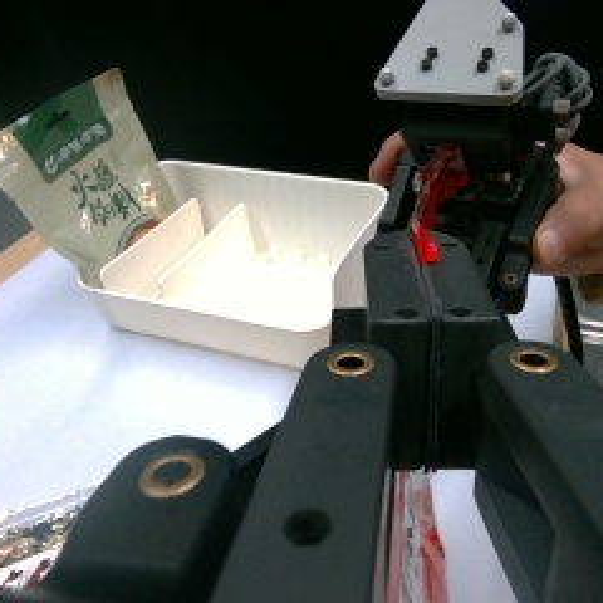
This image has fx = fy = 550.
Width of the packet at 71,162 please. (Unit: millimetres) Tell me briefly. About 125 millimeters across.
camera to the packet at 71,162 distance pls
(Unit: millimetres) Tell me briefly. 407 millimeters, roughly.
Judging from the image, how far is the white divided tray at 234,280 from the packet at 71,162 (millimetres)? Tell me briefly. It comes to 156 millimeters.
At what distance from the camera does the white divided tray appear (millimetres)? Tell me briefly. Somewhere near 488 millimeters.
